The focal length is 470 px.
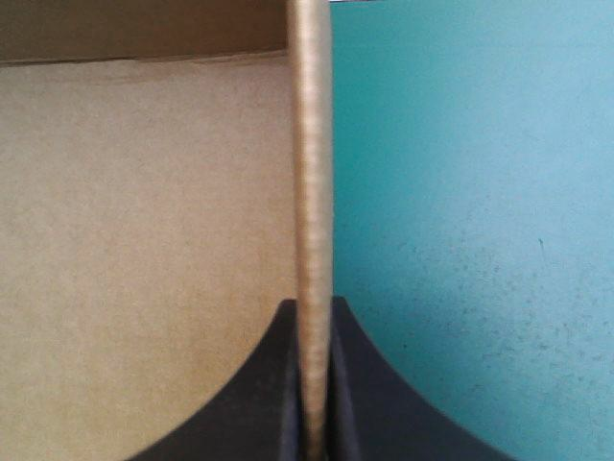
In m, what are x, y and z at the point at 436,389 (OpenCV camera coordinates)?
(0.086, 0.120, 0.317)

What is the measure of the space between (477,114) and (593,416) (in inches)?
8.75

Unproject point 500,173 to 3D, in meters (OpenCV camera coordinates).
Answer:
(0.144, -0.026, 0.354)

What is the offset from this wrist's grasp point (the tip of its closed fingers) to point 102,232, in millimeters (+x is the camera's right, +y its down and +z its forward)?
(-86, -22, 75)

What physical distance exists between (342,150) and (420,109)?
7.3 centimetres

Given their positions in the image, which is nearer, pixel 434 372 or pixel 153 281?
pixel 153 281

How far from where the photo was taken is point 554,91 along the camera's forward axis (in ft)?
1.184

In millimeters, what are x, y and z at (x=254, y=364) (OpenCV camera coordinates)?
(-9, 29, 87)

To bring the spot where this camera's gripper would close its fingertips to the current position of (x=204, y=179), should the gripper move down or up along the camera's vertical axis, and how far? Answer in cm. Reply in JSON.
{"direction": "up", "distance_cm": 4.4}

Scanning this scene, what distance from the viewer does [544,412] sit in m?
0.289

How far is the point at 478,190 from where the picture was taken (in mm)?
356

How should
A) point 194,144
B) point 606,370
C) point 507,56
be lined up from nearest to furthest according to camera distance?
1. point 194,144
2. point 606,370
3. point 507,56

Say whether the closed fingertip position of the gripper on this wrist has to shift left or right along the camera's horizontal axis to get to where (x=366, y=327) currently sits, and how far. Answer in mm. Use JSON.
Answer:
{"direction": "right", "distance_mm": 44}

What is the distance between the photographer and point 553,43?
376 mm

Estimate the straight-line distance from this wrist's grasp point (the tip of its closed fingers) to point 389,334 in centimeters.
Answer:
23.5

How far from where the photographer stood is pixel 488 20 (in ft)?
1.335

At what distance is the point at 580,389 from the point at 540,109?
7.79 inches

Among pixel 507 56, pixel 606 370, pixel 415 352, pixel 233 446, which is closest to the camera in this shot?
pixel 233 446

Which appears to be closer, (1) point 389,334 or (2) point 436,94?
(1) point 389,334

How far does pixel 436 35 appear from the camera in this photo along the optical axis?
42.3 centimetres

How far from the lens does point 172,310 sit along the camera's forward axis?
19.4 cm

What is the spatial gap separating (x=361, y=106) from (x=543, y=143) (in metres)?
0.153

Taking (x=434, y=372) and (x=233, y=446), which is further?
(x=434, y=372)

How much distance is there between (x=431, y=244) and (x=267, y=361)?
11.21 inches

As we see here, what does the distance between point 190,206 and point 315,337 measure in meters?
0.114

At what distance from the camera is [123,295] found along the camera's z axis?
0.197 metres

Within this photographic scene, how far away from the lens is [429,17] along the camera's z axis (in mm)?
433
